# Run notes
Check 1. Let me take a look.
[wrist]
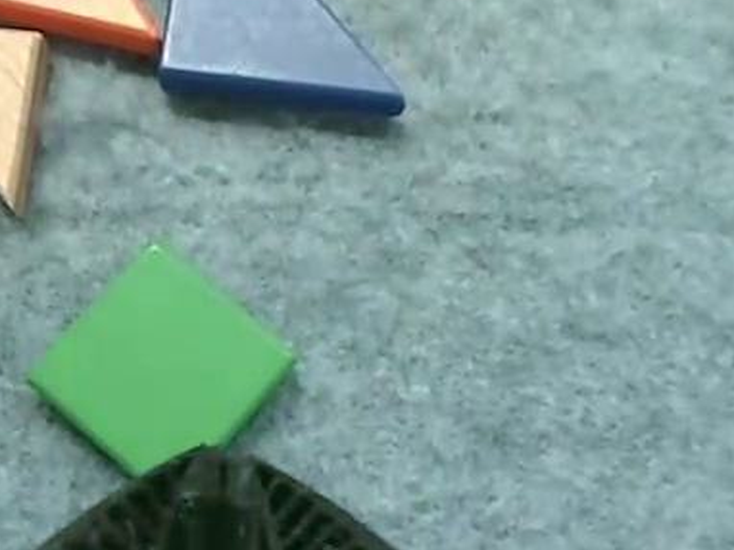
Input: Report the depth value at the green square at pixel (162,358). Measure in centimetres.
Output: 15.7 cm
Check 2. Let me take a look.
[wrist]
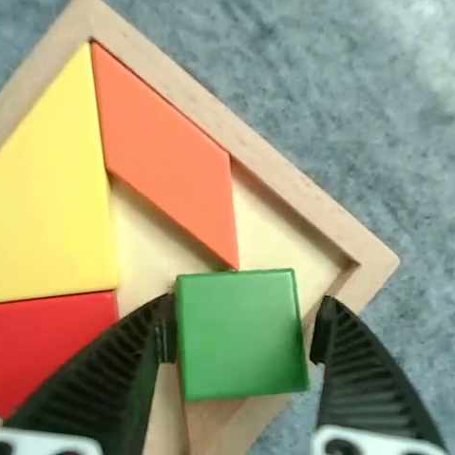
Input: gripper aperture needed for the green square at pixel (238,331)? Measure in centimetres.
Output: 3.5 cm
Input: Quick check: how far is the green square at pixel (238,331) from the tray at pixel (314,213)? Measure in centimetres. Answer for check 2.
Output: 4.2 cm
